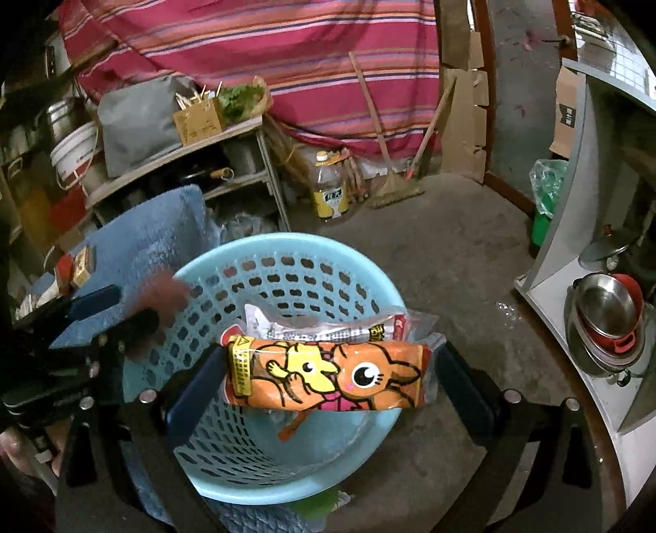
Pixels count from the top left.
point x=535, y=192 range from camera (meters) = 0.582
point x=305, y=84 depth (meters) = 0.956
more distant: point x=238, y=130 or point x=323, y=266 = point x=238, y=130
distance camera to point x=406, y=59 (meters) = 0.920
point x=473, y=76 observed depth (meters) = 0.909
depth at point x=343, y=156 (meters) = 1.083
